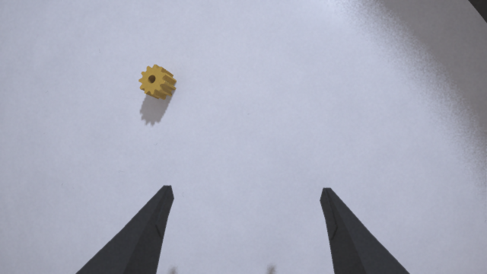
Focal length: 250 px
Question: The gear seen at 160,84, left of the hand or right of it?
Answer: Left

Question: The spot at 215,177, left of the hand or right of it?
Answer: Left

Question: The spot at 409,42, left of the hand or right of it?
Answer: Right

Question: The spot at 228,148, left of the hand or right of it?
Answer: Left

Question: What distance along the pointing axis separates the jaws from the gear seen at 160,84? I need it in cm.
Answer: Around 8.4 centimetres

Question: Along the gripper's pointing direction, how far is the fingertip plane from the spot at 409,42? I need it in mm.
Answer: Around 103 millimetres

